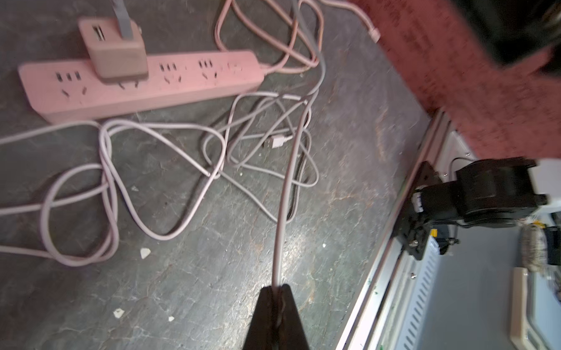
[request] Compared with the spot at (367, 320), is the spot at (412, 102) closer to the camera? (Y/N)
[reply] N
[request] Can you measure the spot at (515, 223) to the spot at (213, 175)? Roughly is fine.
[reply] about 414 mm
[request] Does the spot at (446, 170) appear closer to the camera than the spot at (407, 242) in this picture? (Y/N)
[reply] N
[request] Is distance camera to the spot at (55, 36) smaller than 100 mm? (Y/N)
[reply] N
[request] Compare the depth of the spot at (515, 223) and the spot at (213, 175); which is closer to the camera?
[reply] the spot at (213, 175)
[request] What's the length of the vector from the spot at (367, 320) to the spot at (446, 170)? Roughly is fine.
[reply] about 397 mm
